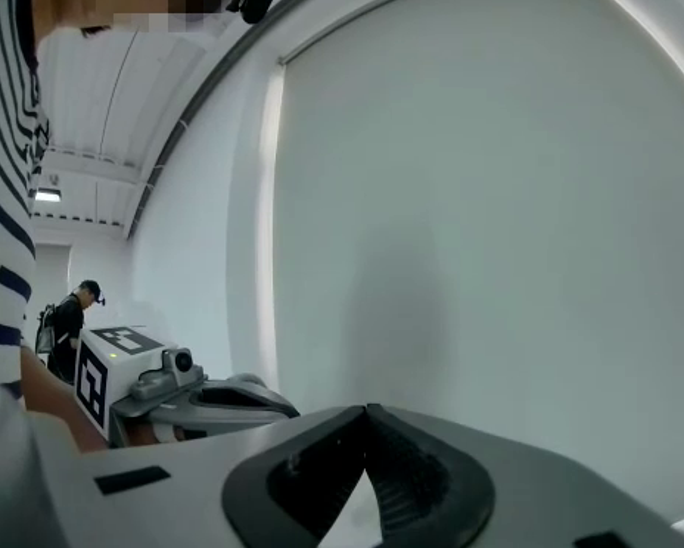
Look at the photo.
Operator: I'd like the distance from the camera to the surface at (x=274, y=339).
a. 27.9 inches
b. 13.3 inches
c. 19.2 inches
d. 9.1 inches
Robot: a.
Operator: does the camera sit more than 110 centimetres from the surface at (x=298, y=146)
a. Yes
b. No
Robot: b.
